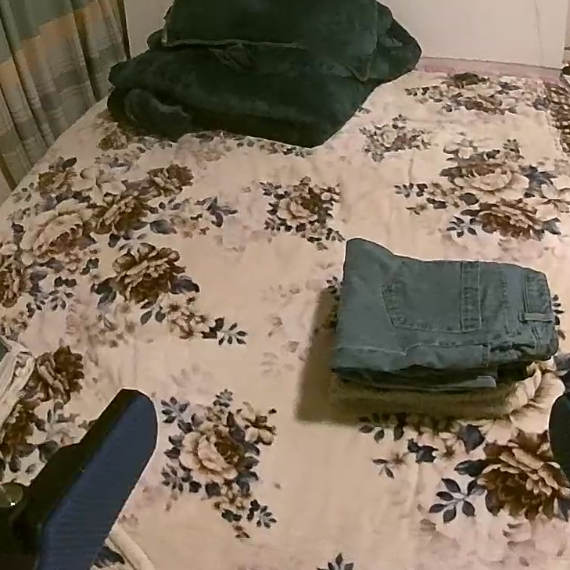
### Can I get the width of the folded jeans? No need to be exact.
0.30 meters

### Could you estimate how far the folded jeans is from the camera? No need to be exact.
0.64 meters

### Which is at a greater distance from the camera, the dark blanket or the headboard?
The headboard

